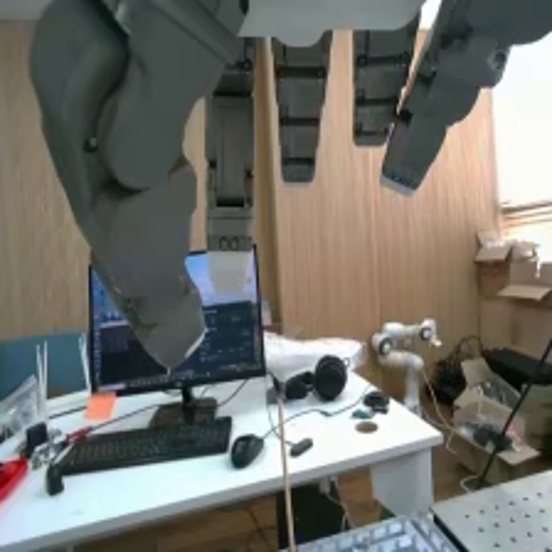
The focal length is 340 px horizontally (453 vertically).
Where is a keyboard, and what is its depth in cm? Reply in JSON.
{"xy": [151, 444], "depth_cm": 89.8}
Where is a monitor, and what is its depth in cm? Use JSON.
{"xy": [230, 348], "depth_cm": 108.0}
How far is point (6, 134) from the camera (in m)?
2.532
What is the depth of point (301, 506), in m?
1.124
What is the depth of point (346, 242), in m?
2.769
